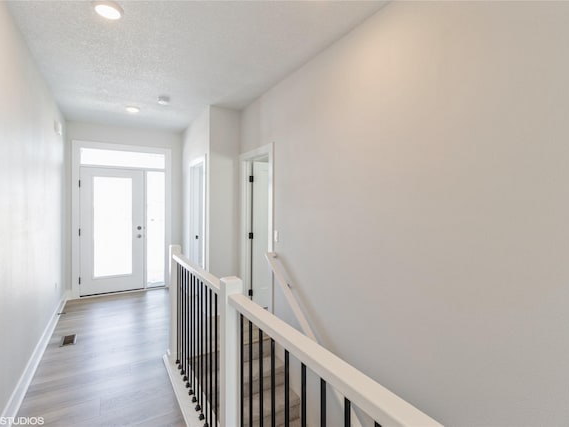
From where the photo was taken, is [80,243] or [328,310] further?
[80,243]

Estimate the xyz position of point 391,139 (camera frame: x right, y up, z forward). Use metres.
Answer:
(0.67, 0.46, 1.85)

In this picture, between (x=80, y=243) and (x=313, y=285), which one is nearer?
(x=313, y=285)

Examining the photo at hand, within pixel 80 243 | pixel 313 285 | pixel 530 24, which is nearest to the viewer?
pixel 530 24

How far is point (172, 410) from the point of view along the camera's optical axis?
2.09m

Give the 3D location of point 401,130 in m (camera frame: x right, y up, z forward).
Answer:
(0.71, 0.50, 1.78)

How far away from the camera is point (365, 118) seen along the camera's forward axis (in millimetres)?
2030

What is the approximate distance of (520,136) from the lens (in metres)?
1.26

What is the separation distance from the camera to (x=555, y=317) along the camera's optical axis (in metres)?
1.15

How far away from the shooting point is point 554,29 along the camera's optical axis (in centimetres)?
116

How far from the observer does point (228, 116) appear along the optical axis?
384 centimetres

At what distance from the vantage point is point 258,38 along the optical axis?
7.31 ft

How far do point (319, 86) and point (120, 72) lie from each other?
1878 mm

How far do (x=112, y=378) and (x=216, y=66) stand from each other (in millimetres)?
2825

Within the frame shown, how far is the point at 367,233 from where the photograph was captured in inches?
79.5

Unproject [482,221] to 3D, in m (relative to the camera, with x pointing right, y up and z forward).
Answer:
(0.94, -0.04, 1.39)

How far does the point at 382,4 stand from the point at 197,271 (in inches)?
82.1

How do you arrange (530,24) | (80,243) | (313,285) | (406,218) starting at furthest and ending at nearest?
(80,243)
(313,285)
(406,218)
(530,24)

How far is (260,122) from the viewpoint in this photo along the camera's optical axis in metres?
3.43

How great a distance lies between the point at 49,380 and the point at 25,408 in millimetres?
346

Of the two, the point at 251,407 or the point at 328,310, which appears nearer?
the point at 251,407

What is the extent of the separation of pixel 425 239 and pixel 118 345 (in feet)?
10.0

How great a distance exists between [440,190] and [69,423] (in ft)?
8.96
